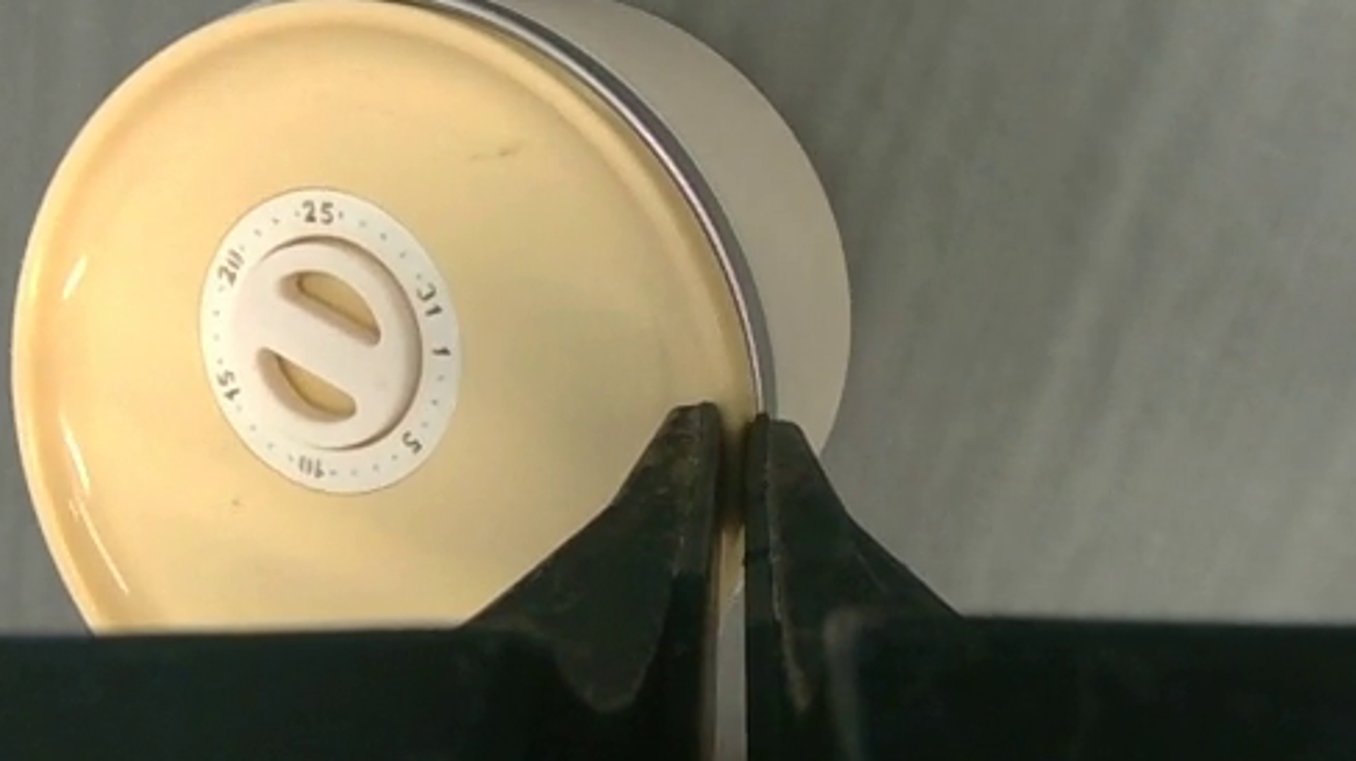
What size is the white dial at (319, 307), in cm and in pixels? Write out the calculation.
Real size ≈ 4.2 cm
Edge pixels: (282, 195), (379, 488)
Size in the image = √((379 - 282)² + (488 - 195)²) = 309 px
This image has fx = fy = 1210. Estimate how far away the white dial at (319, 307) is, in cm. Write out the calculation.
Depth = focal length · real size / size in the image = 1210 · 4.2 / 309 = 16.4 cm
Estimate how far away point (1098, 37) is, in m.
0.20
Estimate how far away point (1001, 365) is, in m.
0.21
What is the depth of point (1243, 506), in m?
0.20
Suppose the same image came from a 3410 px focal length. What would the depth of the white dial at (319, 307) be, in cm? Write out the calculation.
Depth = focal length · real size / size in the image = 3410 · 4.2 / 309 = 46.3 cm
